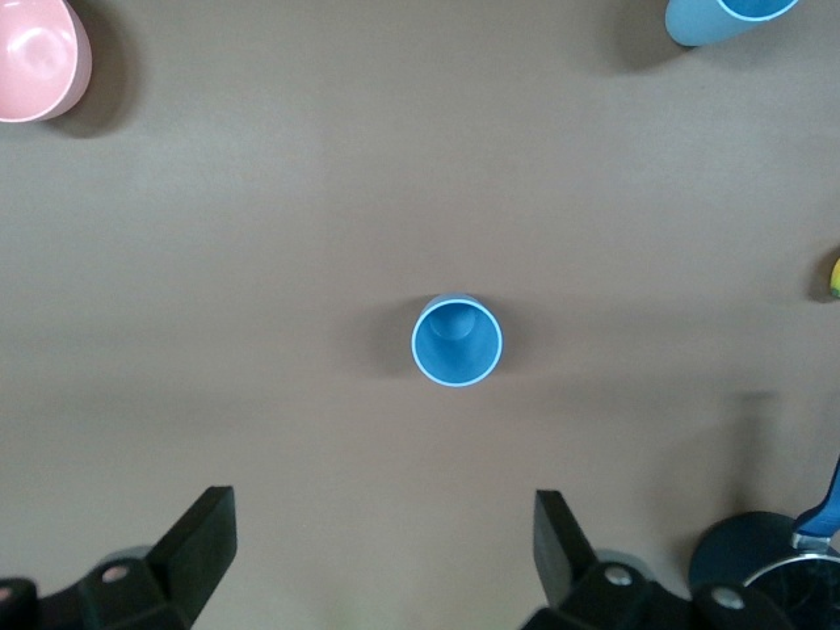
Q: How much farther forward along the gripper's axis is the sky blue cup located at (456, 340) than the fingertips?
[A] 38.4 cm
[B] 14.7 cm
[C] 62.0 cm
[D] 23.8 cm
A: [A]
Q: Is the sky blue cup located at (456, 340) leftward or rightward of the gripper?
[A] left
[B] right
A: [B]
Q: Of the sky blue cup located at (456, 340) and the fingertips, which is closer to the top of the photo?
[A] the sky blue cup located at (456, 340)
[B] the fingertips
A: [A]
